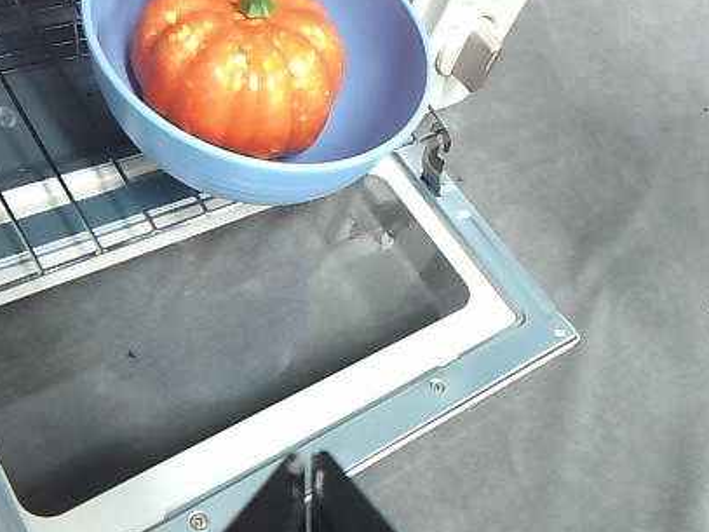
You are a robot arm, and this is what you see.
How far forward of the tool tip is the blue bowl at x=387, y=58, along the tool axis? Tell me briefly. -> Estimated 24.7 cm.
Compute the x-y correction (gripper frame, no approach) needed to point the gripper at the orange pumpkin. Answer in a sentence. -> It needs 2.6 cm to the left and 4.9 cm up.
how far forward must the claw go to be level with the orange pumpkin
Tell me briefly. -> 19.6 cm or so.
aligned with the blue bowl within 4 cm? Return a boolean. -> false
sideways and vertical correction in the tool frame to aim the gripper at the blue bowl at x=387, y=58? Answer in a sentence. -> To center the blue bowl at x=387, y=58 on the tool axis, the gripper moves 3.5 cm to the right and 4.4 cm up.
